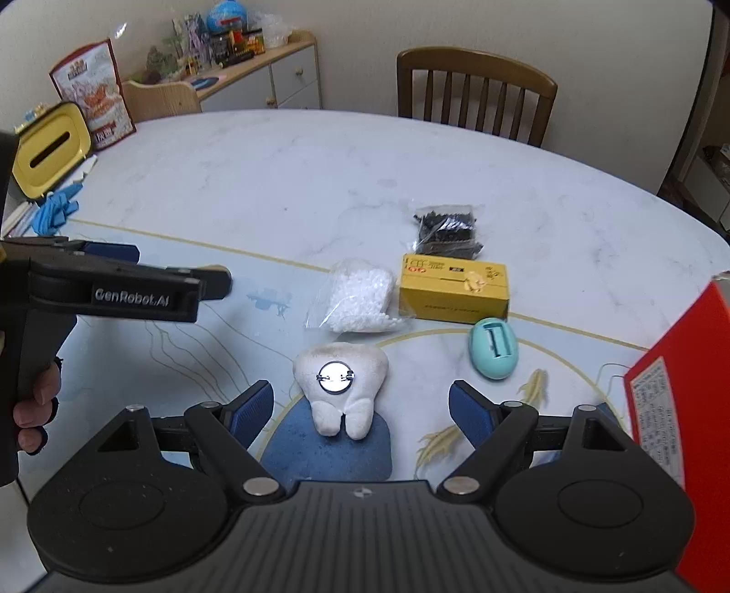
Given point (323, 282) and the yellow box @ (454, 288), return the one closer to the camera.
the yellow box @ (454, 288)
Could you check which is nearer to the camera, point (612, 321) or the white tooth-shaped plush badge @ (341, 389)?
the white tooth-shaped plush badge @ (341, 389)
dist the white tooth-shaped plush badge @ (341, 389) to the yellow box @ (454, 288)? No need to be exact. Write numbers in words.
ninety-two millimetres
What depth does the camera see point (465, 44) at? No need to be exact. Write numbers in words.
seven hundred sixty millimetres
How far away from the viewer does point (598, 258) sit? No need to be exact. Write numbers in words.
two hundred sixty-two millimetres
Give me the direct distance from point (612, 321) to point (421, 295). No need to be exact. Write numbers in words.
one hundred sixty-six millimetres
